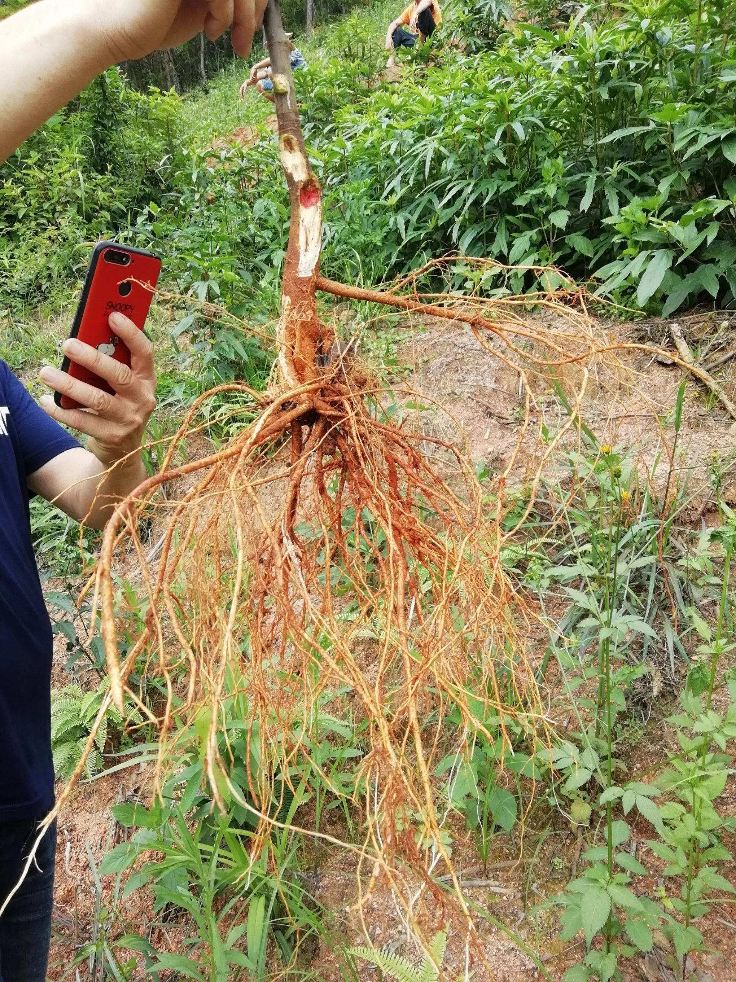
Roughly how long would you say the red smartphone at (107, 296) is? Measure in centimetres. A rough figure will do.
16

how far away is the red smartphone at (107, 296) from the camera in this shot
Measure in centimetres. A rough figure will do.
64

